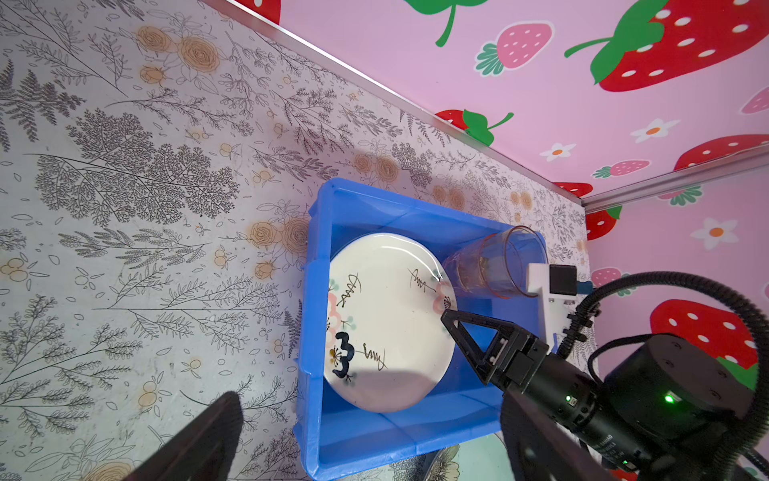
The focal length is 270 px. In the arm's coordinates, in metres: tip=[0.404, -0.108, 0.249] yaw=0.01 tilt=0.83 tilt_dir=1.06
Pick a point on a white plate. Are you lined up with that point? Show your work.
White plate: pixel (391, 293)
Going straight down, the gripper lands at: (268, 348)
Offset right in the picture ≈ 0.143 m
Offset up in the picture ≈ 0.060 m
Picture right, in the arm's axes = (cos(yaw), sin(yaw)) = (cos(0.01), sin(0.01)) = (1.000, 0.010)
Picture up, in the arm's axes = (-sin(yaw), cos(yaw)) = (-0.010, 1.000)
Move = offset right × picture right + offset up × picture up = 0.143 × (1.000, 0.010) + 0.060 × (-0.010, 1.000) = (0.142, 0.061) m
Target = tip + move = (0.404, -0.108) + (0.142, 0.061) = (0.546, -0.047) m
Length of the move = √(0.142² + 0.061²) = 0.155 m
Lined up (within 0.02 m)? 0.155 ≥ 0.02, so no
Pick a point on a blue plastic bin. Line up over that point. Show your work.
Blue plastic bin: pixel (351, 439)
Going straight down, the gripper lands at: (268, 348)
Offset right in the picture ≈ 0.071 m
Offset up in the picture ≈ -0.076 m
Picture right, in the arm's axes = (cos(yaw), sin(yaw)) = (cos(0.01), sin(0.01)) = (1.000, 0.010)
Picture up, in the arm's axes = (-sin(yaw), cos(yaw)) = (-0.010, 1.000)
Move = offset right × picture right + offset up × picture up = 0.071 × (1.000, 0.010) + (-0.076) × (-0.010, 1.000) = (0.072, -0.075) m
Target = tip + move = (0.404, -0.108) + (0.072, -0.075) = (0.476, -0.183) m
Length of the move = √(0.072² + (-0.075)²) = 0.104 m
Lined up already (within 0.02 m)? 0.104 ≥ 0.02, so no
